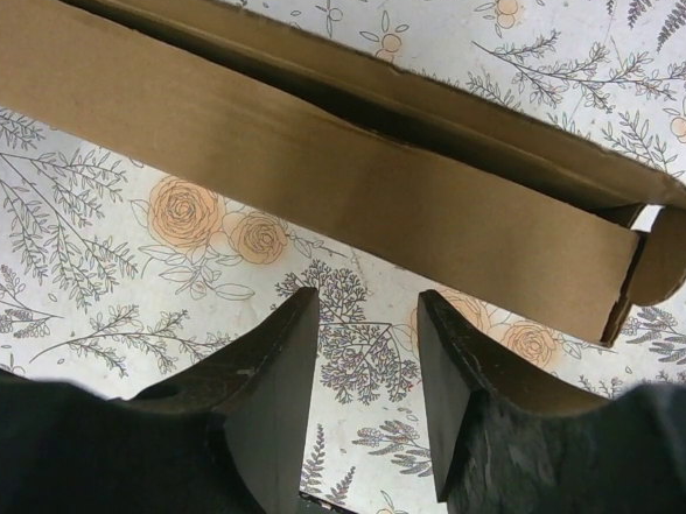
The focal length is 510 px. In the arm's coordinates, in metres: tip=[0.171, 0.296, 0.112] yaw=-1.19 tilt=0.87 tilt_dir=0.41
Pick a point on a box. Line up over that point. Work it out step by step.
Box: at (264, 112)
Where the gripper would land: (378, 274)
Gap right in the image ≈ -0.024 m
Gap up in the image ≈ 0.050 m
Image right, in the arm's axes = (cos(yaw), sin(yaw)) = (cos(-1.19), sin(-1.19)) = (0.372, -0.928)
Image up, in the arm's axes = (-sin(yaw), cos(yaw)) = (0.928, 0.372)
Move = gap right × image right + gap up × image up = -0.024 × (0.372, -0.928) + 0.050 × (0.928, 0.372) = (0.037, 0.041) m
Goal = tip + move = (0.171, 0.296) + (0.037, 0.041) = (0.208, 0.337) m
Length of the move = √(0.037² + 0.041²) = 0.055 m
Lined up already (within 0.02 m)? 0.055 ≥ 0.02, so no
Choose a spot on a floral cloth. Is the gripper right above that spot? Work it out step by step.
Floral cloth: at (78, 268)
Where the gripper would land: (378, 274)
Gap right in the image ≈ -0.156 m
Gap up in the image ≈ 0.004 m
Image right, in the arm's axes = (cos(yaw), sin(yaw)) = (cos(-1.19), sin(-1.19)) = (0.372, -0.928)
Image up, in the arm's axes = (-sin(yaw), cos(yaw)) = (0.928, 0.372)
Move = gap right × image right + gap up × image up = -0.156 × (0.372, -0.928) + 0.004 × (0.928, 0.372) = (-0.054, 0.146) m
Goal = tip + move = (0.171, 0.296) + (-0.054, 0.146) = (0.117, 0.442) m
Length of the move = √((-0.054)² + 0.146²) = 0.156 m
Lined up (within 0.02 m)? 0.156 ≥ 0.02, so no
